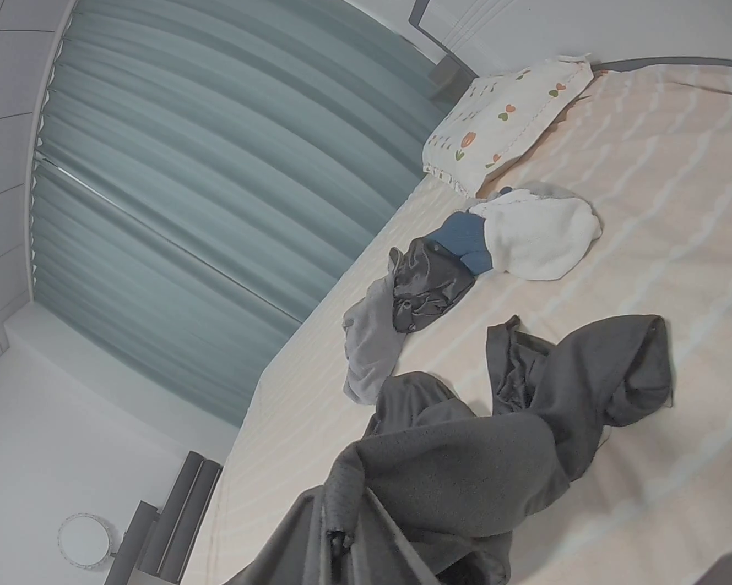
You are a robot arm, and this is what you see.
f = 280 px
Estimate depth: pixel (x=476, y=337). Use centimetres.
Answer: That's 40.3cm.
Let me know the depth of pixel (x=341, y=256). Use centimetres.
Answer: Roughly 173.2cm.
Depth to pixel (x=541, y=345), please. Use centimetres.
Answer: Somewhere near 29.3cm.
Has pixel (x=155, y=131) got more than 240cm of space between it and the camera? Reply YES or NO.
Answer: NO
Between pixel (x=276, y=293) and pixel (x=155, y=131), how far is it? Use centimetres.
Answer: I get 128.2cm.
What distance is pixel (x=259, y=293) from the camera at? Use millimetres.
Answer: Around 1849mm.
